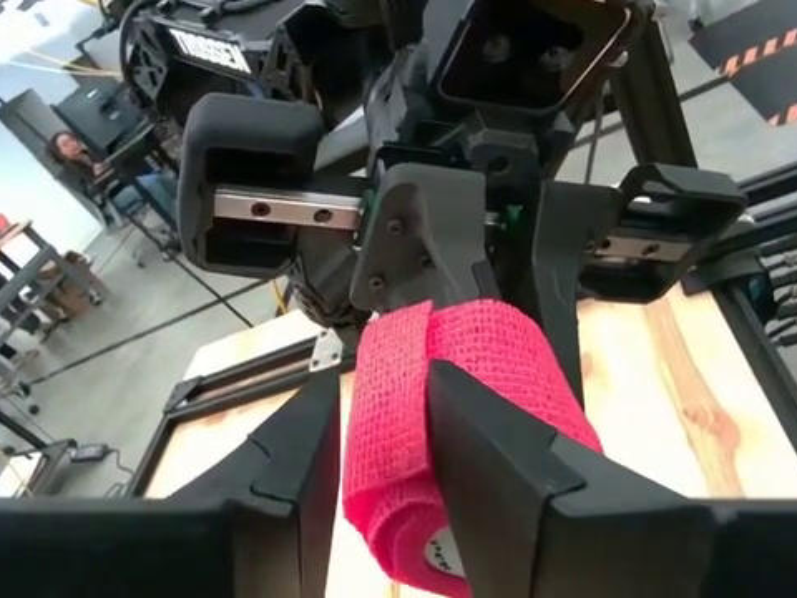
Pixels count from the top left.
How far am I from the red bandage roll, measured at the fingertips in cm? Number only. 2.7
